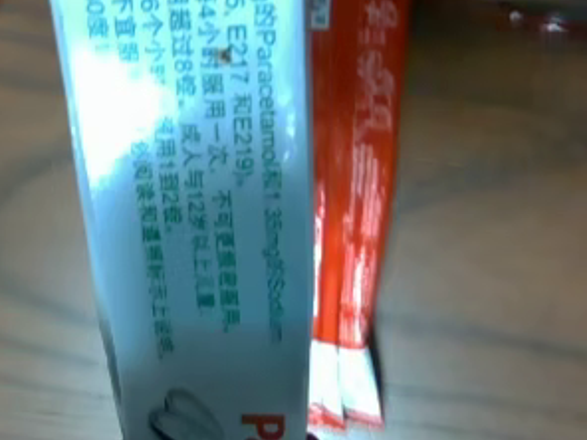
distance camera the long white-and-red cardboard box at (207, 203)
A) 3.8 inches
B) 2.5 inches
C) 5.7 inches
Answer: B
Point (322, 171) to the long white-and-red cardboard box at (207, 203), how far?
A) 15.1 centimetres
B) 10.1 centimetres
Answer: B
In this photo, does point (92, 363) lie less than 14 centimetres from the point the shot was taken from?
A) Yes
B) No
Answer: B
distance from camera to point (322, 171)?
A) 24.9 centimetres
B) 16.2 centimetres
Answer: B
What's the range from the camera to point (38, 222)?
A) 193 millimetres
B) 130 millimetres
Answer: A
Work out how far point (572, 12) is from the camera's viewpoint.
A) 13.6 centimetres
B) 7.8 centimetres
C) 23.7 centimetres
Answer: A
